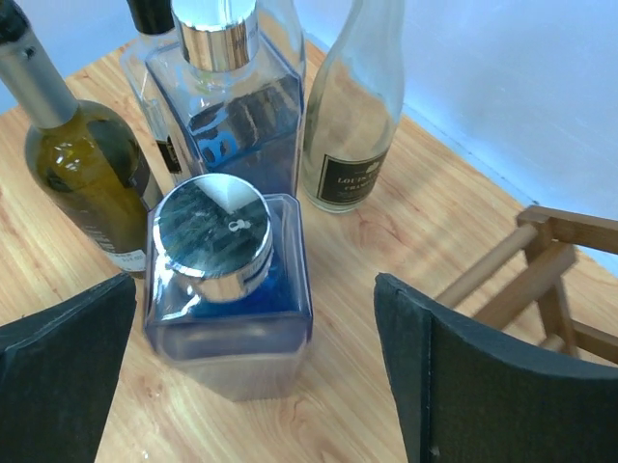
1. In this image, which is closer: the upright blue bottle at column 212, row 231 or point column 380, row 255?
The upright blue bottle at column 212, row 231
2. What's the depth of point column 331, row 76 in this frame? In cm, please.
Around 33.4 cm
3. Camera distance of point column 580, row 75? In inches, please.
Around 15.3 in
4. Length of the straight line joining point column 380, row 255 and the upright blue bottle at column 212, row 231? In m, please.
Around 0.348 m
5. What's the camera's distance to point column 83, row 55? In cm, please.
Around 56.8 cm
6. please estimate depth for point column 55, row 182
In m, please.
Around 0.256 m
